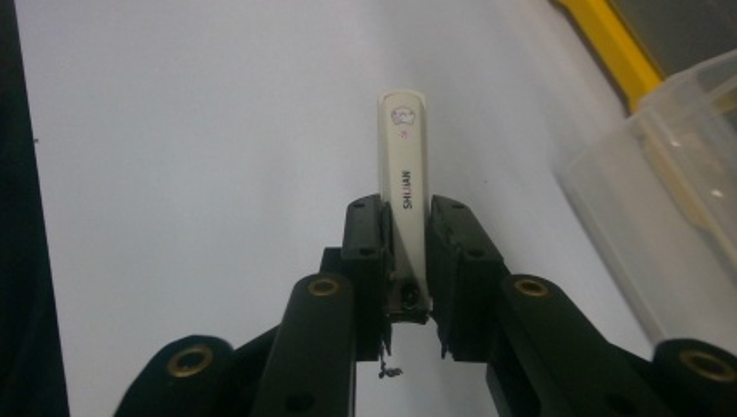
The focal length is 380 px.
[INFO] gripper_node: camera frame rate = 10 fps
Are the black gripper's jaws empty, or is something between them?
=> The jaws have a slim, pale object with printing on it between them.
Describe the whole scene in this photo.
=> A black gripper reaches over a plain white surface with a slim, pale printed object between its jaws. On the right there is a clear plastic container, with part of a yellow-edged item behind it. A dark area runs along the left edge.
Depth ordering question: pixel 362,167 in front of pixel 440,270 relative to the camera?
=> nope
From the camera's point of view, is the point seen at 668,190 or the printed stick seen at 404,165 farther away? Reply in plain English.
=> I'd go with the point seen at 668,190.
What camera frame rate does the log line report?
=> 10 fps
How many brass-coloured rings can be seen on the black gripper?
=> Four rings
